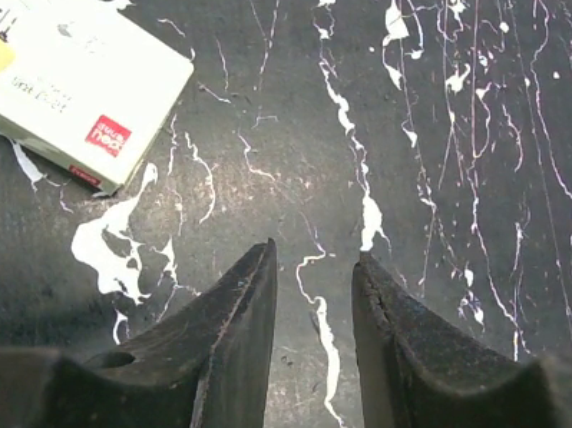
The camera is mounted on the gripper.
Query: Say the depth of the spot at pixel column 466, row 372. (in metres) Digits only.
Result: 0.070
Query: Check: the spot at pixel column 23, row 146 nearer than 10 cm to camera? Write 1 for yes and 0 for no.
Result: 0
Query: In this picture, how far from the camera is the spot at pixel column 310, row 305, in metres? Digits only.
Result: 0.268
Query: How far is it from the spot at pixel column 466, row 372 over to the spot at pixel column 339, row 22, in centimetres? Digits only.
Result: 24.5
